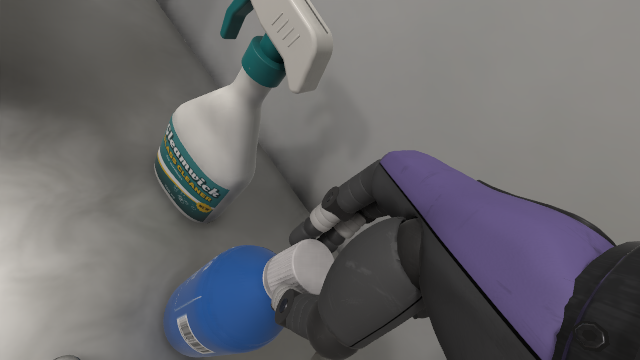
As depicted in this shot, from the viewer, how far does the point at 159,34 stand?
439 mm

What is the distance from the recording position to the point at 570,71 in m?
0.22

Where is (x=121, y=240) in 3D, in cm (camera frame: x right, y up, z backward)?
(-20.5, -6.2, -27.9)

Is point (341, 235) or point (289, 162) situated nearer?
point (341, 235)

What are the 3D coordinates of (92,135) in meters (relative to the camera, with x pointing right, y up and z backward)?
(-0.260, 0.051, -0.309)

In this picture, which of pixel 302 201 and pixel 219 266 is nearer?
pixel 219 266

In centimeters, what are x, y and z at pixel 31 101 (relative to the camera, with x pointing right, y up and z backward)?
(-30.8, 8.4, -28.9)

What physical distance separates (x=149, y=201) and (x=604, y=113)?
447 millimetres

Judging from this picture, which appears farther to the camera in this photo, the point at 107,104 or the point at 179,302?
the point at 107,104

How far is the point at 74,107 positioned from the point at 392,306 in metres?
0.40

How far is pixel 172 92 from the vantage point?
402mm

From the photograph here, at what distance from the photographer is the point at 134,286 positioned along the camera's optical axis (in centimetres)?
26.8

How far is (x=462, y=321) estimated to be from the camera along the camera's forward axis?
56 mm

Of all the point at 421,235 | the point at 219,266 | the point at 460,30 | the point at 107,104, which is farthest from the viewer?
the point at 107,104

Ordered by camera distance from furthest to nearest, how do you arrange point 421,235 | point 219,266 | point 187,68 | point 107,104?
point 187,68 → point 107,104 → point 219,266 → point 421,235

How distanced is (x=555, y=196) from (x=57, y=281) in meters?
0.46

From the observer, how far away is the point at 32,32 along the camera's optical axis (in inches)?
12.68

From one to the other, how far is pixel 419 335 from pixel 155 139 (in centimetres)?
47.9

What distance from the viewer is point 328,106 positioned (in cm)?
36.3

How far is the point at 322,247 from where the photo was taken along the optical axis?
0.17 metres

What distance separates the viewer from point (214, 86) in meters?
0.46

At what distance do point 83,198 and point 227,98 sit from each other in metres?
0.20

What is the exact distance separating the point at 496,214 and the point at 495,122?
0.25 m
